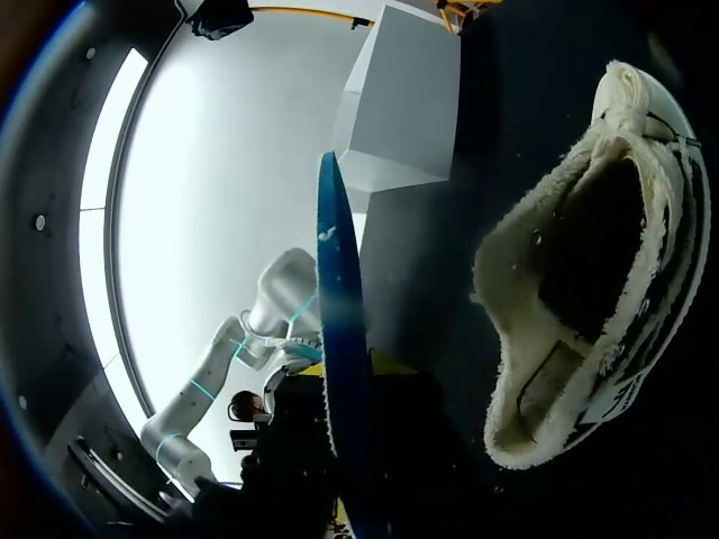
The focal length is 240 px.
From where the picture was taken, the spot at pixel [234, 167] is about 117 cm away.
Depth-wise, of the spot at pixel [447, 284] and the spot at pixel [275, 231], the nearer is the spot at pixel [447, 284].
In the real scene, the spot at pixel [156, 259] and the spot at pixel [306, 162] are separated by 118 cm, point to point.
The spot at pixel [306, 162] is at a depth of 129 cm.
Measured from the camera, the spot at pixel [406, 81] is 24 cm away.
From the camera's viewpoint, the farther of the spot at pixel [449, 234] and the spot at pixel [156, 259] is the spot at pixel [156, 259].
The distance from the spot at pixel [234, 167] to the spot at pixel [406, 81] is 128 cm.
